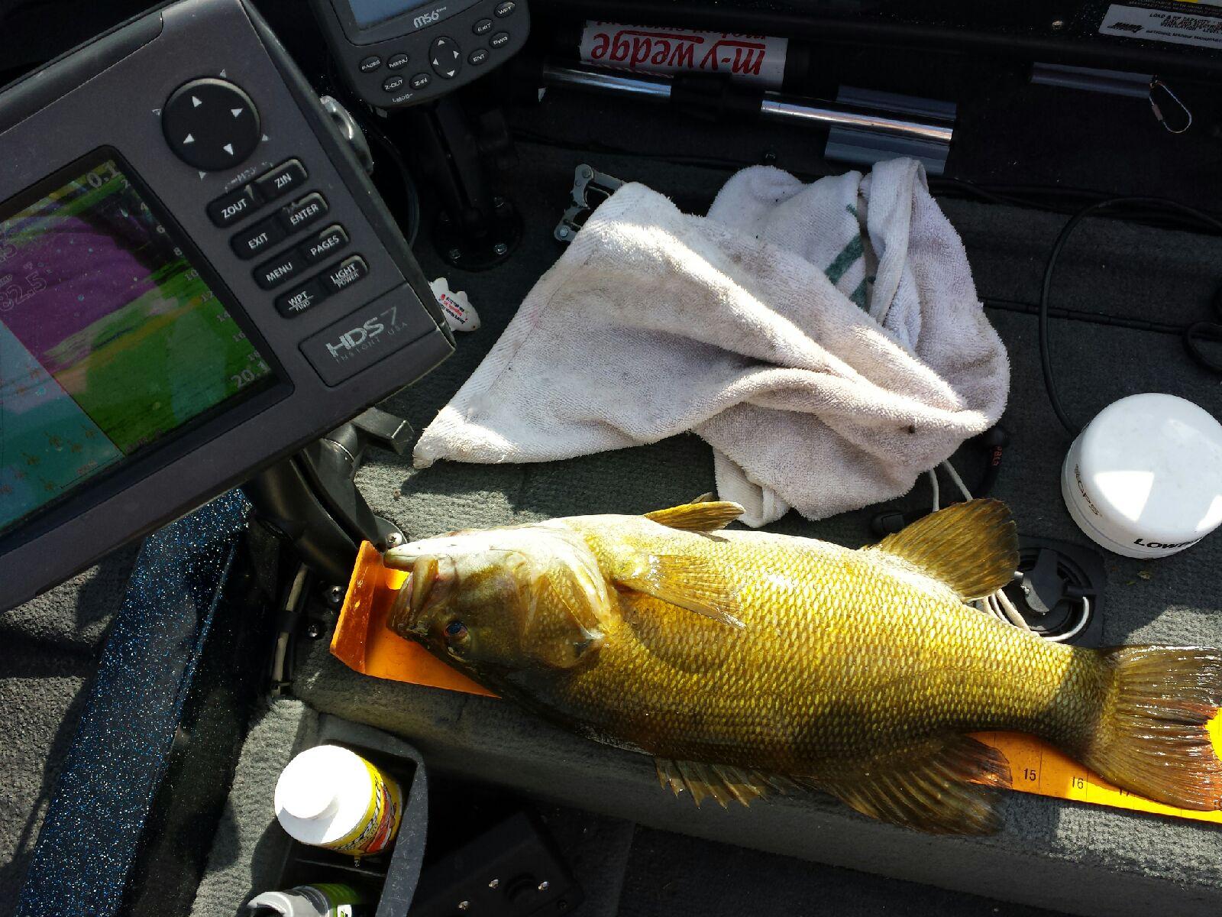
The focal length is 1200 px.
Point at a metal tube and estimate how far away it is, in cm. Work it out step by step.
Pixel: (767, 108)
Edges: (543, 71), (953, 134)
Size in pixels = sqrt((953 - 543)^2 + (134 - 71)^2) = 415 px
Real size: about 28.9 cm
Depth = focal length * real size / size in pixels = 1200 * 28.9 / 415 = 83.6 cm
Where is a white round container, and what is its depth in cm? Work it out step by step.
Pixel: (339, 801)
Edges: (279, 779), (399, 823)
Size in pixels = sqrt((399 - 279)^2 + (823 - 779)^2) = 128 px
Real size: about 6.7 cm
Depth = focal length * real size / size in pixels = 1200 * 6.7 / 128 = 62.8 cm
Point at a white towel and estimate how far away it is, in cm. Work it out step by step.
Pixel: (747, 345)
Edges: (439, 413), (987, 321)
Size in pixels = sqrt((987 - 439)^2 + (413 - 321)^2) = 556 px
Real size: about 34.9 cm
Depth = focal length * real size / size in pixels = 1200 * 34.9 / 556 = 75.3 cm
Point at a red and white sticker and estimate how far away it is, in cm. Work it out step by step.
Pixel: (684, 52)
Edges: (582, 42), (782, 61)
Size in pixels = sqrt((782 - 582)^2 + (61 - 42)^2) = 201 px
Real size: about 14.0 cm
Depth = focal length * real size / size in pixels = 1200 * 14.0 / 201 = 83.6 cm
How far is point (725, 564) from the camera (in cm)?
65.3
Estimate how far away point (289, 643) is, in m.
0.71
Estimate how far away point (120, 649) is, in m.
0.68
